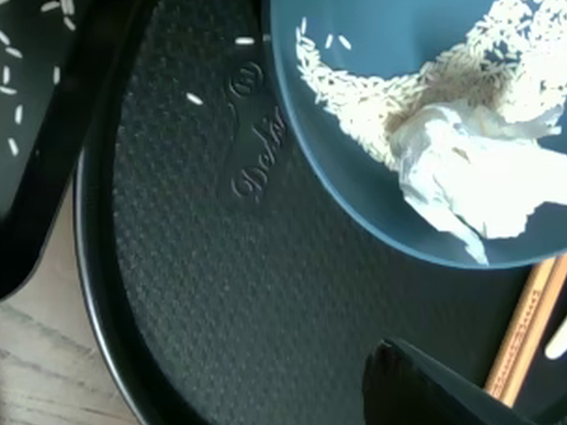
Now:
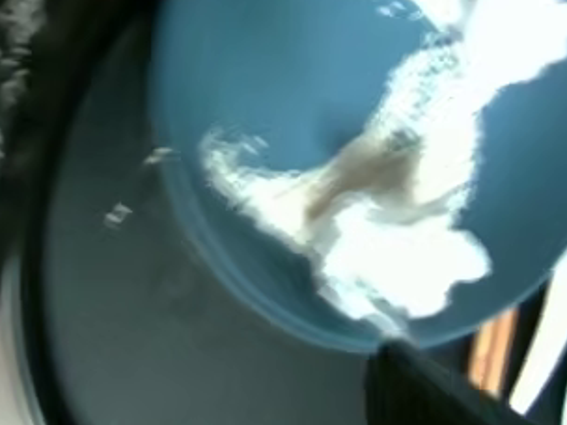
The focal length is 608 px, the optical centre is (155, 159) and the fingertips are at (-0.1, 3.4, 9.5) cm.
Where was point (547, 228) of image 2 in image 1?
out of view
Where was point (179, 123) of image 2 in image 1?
[278, 9]
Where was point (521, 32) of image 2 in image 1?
out of view
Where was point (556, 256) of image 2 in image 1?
out of view
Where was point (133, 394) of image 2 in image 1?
[189, 283]
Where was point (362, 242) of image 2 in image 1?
[449, 154]
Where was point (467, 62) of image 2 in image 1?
out of view
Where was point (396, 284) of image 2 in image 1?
[477, 202]
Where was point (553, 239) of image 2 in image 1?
out of view
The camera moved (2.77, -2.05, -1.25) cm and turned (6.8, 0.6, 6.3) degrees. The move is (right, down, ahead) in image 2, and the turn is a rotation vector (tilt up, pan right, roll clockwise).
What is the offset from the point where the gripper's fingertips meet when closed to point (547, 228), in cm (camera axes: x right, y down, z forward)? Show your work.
In image 1: out of view, so can't triangulate
Depth by eye ~ 25.0 cm
Right of the camera ~ 16.3 cm
Down from the camera ~ 2.9 cm
Offset = (right, down, depth) - fingertips = (16.3, 2.9, 25.0) - (-0.1, 3.4, 9.5) = (16.4, -0.5, 15.5) cm
Is that point where the fingertips would close? no
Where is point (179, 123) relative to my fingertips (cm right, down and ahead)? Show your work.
In image 1: (278, 9)
Lens distortion: small
With the camera's turn undone = (278, 9) rotated by (-6.8, -0.6, -6.3) degrees = (256, 72)
Disparity in x = 256 - 179 = 77 px
Pixels from centre = 256 - 155 = 101 px
Depth = (focal length * move right - pixels from centre * move ahead) / disparity = (608 * 2.77 - 101 * (-1.25)) / 77 = (1684.16 - (-126.25)) / 77 = 1810.41 / 77 = 23.5 cm
Right of the camera = (x - centre x) * depth / focal length = (179 - 155) * 23.5 / 608 = 0.9 cm
Down from the camera = (y - centre y) * depth / focal length = (123 - 159) * 23.5 / 608 = -1.4 cm
Offset = (right, down, depth) - fingertips = (0.9, -1.4, 23.5) - (-0.1, 3.4, 9.5) = (1.0, -4.8, 14.0) cm
Is that point where the fingertips would close? no
